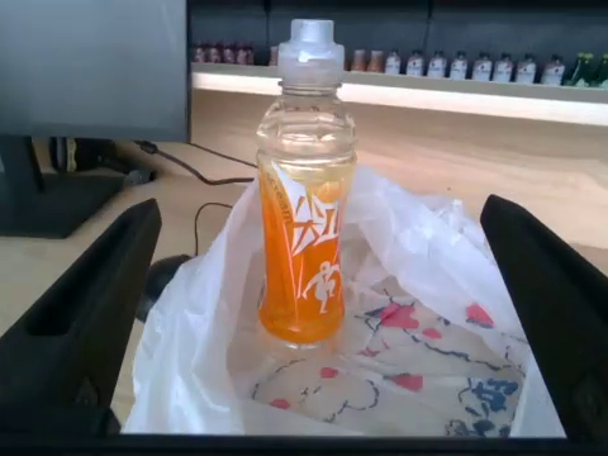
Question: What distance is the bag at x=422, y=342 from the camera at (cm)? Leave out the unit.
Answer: 34

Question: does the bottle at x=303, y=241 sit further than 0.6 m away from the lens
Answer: no

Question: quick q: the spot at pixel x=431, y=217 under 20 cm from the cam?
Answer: no

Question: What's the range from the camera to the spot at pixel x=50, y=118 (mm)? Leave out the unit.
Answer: 478

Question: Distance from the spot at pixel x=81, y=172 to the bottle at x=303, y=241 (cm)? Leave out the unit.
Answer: 52

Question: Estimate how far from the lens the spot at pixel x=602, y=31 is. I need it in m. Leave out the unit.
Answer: 1.49

